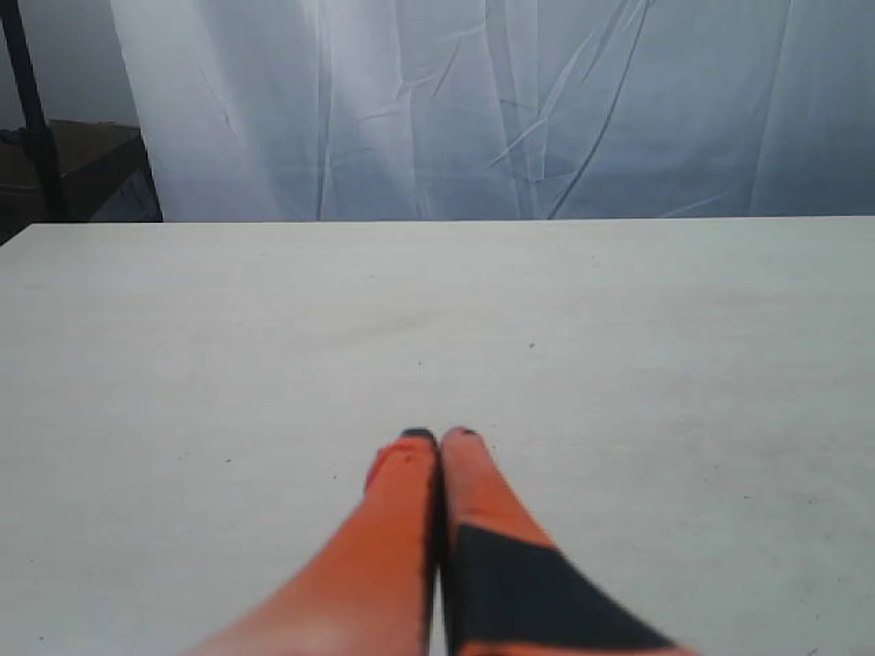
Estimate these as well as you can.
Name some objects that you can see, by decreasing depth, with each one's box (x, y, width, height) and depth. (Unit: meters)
1. brown cardboard box: [0, 122, 161, 121], 0.870 m
2. translucent plastic sheet: [113, 0, 762, 220], 0.760 m
3. black metal pole: [0, 0, 70, 221], 0.742 m

